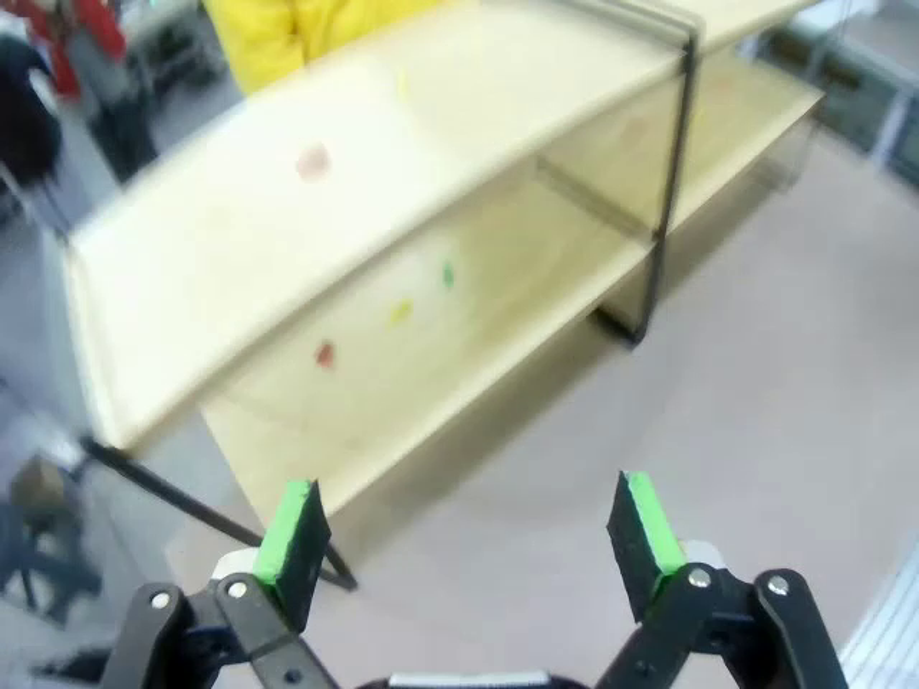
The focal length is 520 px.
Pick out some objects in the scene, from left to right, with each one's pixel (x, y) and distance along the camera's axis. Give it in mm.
1. wooden shelf: [231, 237], 250 mm
2. wooden shelf: [382, 363], 422 mm
3. yellow gummy candy: [404, 309], 447 mm
4. wooden shelf: [741, 108], 522 mm

